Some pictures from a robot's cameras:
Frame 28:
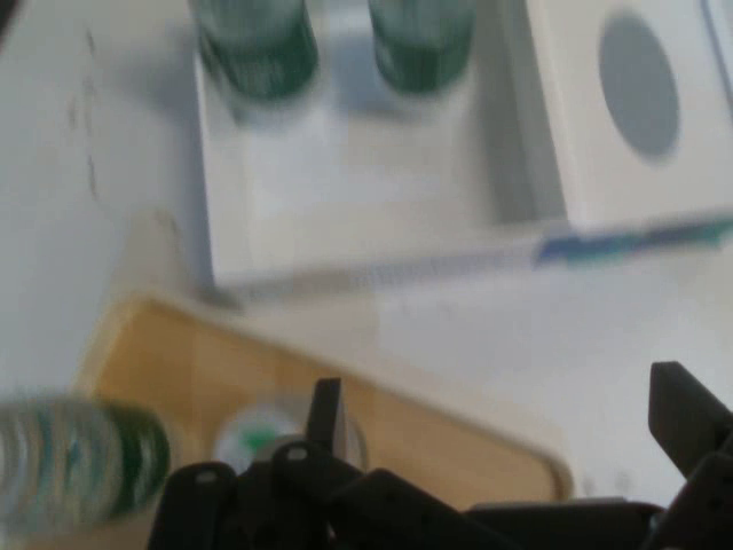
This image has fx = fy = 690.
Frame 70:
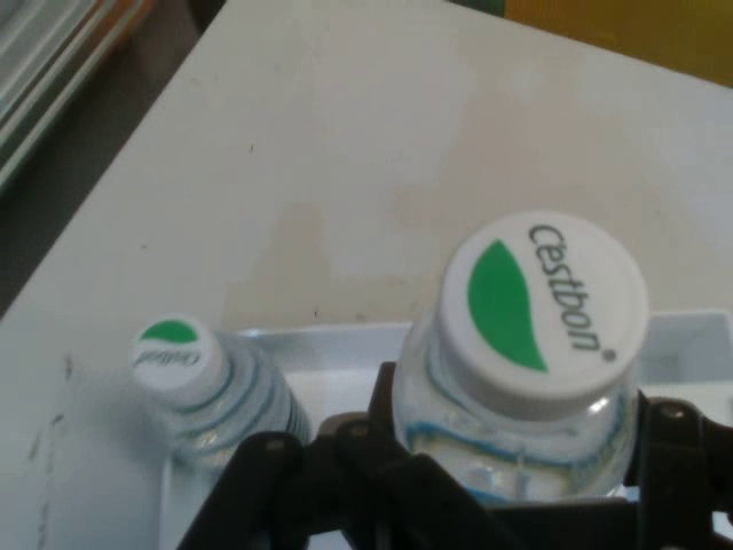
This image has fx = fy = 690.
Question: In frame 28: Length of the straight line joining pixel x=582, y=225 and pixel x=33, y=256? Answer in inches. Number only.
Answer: 13.8

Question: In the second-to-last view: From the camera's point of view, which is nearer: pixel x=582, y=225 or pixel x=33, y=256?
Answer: pixel x=582, y=225

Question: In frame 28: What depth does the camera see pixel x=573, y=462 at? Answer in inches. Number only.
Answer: 16.3

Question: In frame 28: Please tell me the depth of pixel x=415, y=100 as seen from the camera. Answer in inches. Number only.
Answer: 17.9

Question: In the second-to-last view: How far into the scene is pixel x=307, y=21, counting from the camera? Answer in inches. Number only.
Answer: 16.3

